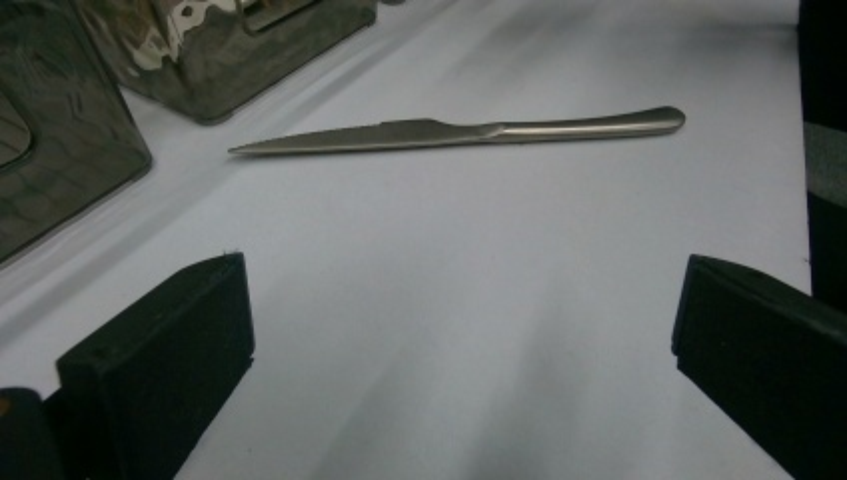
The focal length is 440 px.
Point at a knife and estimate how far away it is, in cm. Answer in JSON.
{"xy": [406, 135], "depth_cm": 21.5}
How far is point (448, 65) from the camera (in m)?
0.266
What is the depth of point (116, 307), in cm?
14.9
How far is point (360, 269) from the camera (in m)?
0.167
